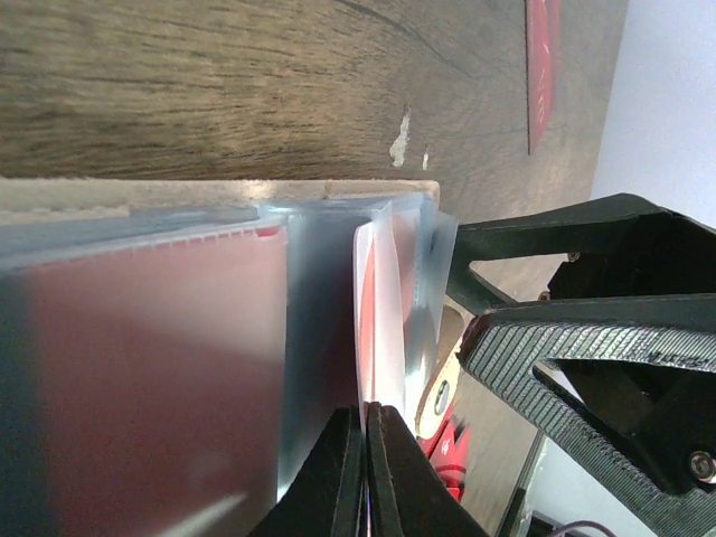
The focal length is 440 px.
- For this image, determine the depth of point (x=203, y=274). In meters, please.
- Close to 0.061 m.
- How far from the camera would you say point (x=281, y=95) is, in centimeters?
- Around 7.7 cm.
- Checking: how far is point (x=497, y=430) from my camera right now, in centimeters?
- Roughly 33.0 cm from the viewpoint.
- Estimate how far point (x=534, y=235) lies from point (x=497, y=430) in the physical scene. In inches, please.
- 9.5 in
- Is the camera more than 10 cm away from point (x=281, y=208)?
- no
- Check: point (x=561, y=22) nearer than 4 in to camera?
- no
